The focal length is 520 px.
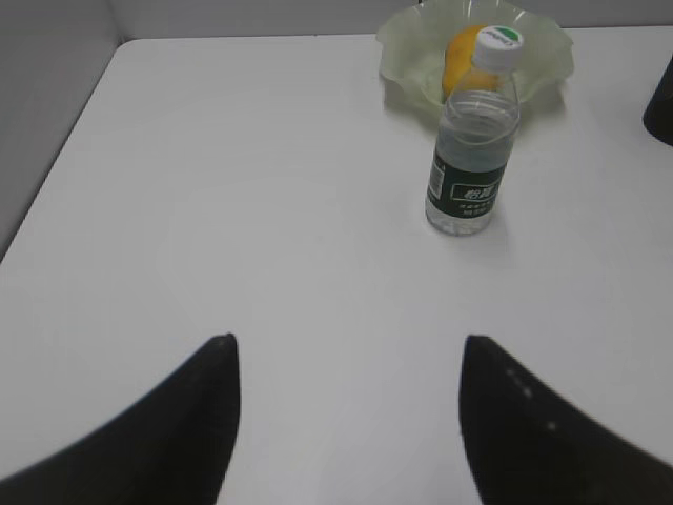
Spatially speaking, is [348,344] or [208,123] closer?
[348,344]

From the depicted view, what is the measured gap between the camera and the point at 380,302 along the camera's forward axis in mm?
405

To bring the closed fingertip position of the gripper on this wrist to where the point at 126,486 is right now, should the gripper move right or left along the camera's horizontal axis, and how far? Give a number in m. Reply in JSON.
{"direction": "left", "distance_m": 0.029}

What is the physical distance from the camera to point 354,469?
0.323m

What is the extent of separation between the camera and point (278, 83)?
2.015 ft

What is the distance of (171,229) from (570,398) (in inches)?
13.47

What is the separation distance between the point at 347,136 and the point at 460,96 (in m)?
0.189

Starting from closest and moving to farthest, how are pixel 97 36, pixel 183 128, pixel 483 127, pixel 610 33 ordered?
pixel 483 127, pixel 183 128, pixel 97 36, pixel 610 33

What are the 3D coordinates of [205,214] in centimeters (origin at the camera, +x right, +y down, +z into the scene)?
(-12.0, -1.8, 47.4)

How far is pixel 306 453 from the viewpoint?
0.330 m

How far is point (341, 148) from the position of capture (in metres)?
0.532

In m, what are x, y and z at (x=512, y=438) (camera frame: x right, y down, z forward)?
(0.030, 0.035, 0.088)

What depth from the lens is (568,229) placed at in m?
0.450

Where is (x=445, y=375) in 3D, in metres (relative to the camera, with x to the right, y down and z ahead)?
(0.076, 0.099, 0.364)

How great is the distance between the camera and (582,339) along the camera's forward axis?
38.0cm

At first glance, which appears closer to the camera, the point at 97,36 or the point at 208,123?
the point at 208,123

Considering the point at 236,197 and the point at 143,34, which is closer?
the point at 236,197

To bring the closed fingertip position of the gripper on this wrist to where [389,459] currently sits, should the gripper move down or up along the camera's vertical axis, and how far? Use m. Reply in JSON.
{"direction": "down", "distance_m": 0.106}

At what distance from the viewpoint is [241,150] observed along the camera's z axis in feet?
1.748

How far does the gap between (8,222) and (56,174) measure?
0.075 meters

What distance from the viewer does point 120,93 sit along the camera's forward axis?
0.608 metres

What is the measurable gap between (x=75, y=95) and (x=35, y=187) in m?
0.132

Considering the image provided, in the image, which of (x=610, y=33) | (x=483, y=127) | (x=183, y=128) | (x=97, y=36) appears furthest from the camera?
(x=610, y=33)

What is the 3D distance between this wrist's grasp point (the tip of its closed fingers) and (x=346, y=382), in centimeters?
25.1

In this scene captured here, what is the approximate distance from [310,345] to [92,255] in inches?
8.24

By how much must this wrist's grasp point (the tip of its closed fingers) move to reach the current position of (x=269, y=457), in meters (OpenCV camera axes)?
(-0.045, 0.106, 0.210)

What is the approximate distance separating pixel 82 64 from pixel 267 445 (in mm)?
478
